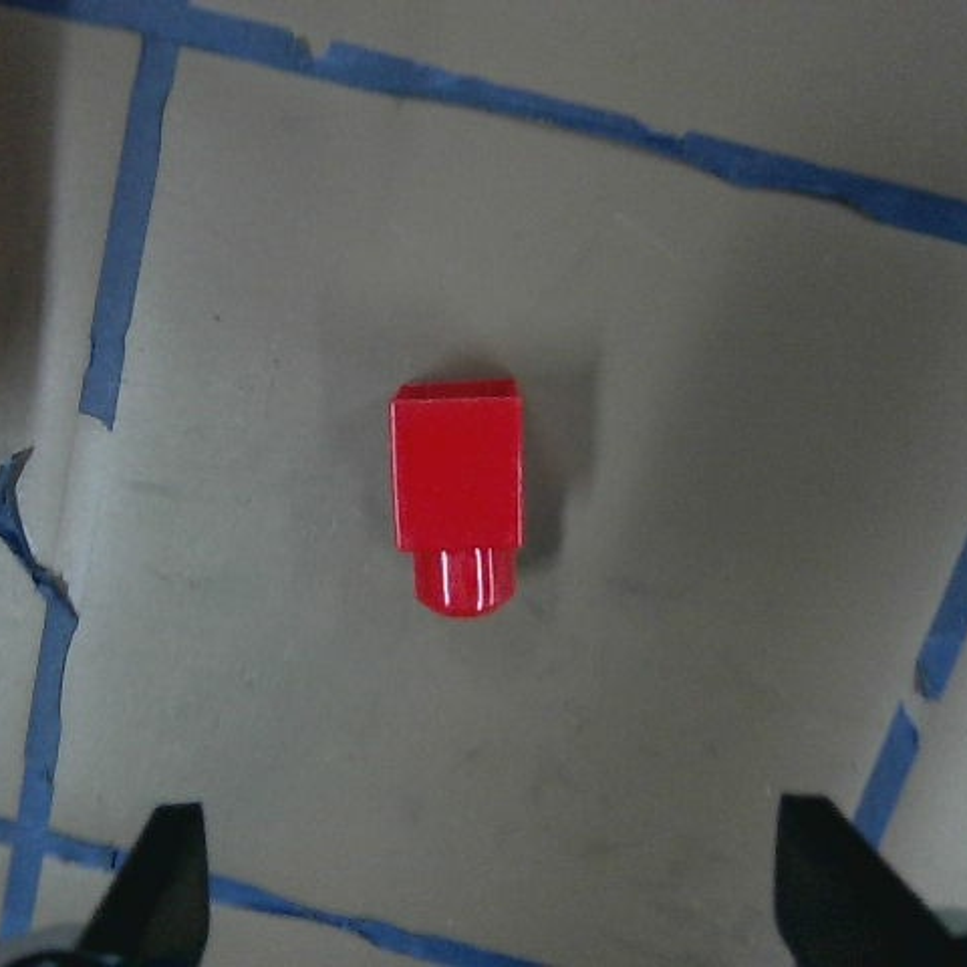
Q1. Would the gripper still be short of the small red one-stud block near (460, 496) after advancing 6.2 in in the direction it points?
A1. no

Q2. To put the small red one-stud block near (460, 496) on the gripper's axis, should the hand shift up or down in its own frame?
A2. up

